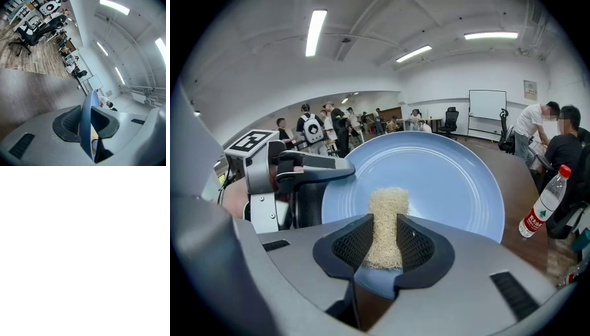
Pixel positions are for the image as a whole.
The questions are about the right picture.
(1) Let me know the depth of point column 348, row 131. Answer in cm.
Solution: around 145.7 centimeters
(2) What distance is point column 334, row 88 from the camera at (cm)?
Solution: around 241.4 centimeters
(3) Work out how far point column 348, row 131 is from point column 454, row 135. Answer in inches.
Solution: around 139.1 inches
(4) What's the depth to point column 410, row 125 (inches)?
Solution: around 158.6 inches
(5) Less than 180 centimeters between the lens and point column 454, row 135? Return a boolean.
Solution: false
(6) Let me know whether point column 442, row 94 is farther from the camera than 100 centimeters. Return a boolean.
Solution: true
